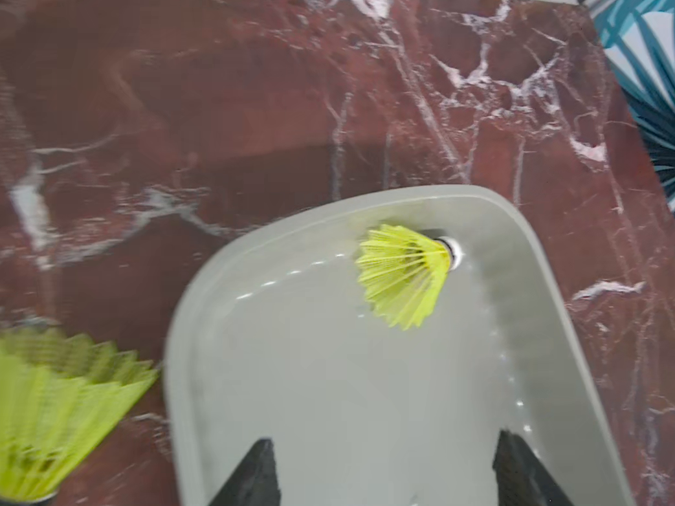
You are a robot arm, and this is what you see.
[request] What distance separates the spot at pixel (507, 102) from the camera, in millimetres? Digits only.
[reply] 428
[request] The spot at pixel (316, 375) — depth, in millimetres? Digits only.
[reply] 285
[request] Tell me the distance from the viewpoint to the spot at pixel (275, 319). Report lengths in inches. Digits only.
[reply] 11
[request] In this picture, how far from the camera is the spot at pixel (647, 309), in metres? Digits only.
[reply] 0.45
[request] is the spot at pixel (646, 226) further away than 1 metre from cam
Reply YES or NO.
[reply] NO
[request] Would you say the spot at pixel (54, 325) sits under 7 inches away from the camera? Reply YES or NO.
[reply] NO
